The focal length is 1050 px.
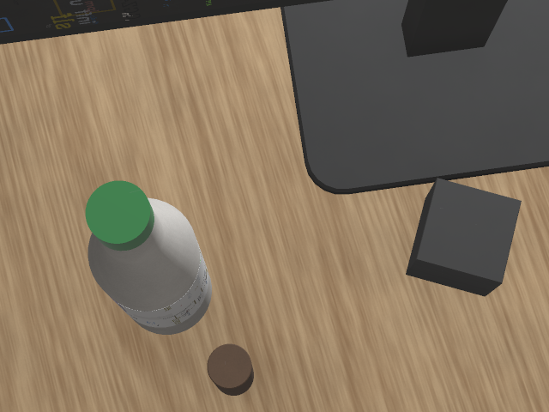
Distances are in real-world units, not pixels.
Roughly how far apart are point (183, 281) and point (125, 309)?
5.8 cm

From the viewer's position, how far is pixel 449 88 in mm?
730

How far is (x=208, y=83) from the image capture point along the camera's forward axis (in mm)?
742

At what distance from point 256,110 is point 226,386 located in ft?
0.689

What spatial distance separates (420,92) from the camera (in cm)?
73.0

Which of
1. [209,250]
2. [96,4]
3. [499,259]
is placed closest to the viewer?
[96,4]

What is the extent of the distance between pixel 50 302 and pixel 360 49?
10.91 inches

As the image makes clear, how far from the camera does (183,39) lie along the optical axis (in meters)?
0.750

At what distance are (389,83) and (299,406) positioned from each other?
231mm

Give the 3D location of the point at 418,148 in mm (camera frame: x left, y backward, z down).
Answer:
(-99, -720, -39)

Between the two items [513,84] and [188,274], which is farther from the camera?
[513,84]

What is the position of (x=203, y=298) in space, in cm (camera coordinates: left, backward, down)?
(4.5, -66.1, 5.8)

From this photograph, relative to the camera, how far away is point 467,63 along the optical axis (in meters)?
0.735

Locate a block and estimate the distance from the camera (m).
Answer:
[463,238], 0.659 m

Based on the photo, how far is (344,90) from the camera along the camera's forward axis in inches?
28.74

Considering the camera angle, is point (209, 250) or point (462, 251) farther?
point (209, 250)

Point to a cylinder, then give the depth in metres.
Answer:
(231, 369), 0.625 metres

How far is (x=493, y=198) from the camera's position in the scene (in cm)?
66.5

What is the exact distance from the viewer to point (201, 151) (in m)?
0.730
